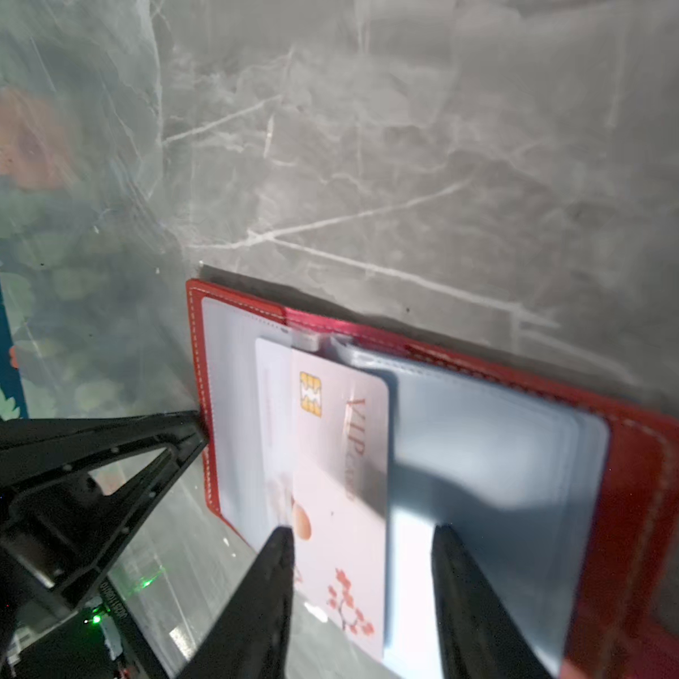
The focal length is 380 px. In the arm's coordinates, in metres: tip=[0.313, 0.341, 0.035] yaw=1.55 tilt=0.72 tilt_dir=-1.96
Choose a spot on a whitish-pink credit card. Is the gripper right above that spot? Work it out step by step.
Whitish-pink credit card: pixel (337, 469)
Spot straight below the gripper: (394, 508)
Gap right in the image ~ -0.020 m
Gap up in the image ~ 0.005 m
Image right, in the arm's axes = (cos(yaw), sin(yaw)) = (cos(1.55), sin(1.55)) = (0.021, 1.000)
Image up, in the arm's axes = (-sin(yaw), cos(yaw)) = (-1.000, 0.021)
Move = gap right * image right + gap up * image up = -0.020 * (0.021, 1.000) + 0.005 * (-1.000, 0.021) = (-0.005, -0.020) m
New position = tip + move = (0.313, 0.341) + (-0.005, -0.020) = (0.308, 0.321) m
Length of the move = sqrt((-0.005)**2 + (-0.020)**2) = 0.021 m
Lined up (within 0.02 m)? 0.021 >= 0.02, so no
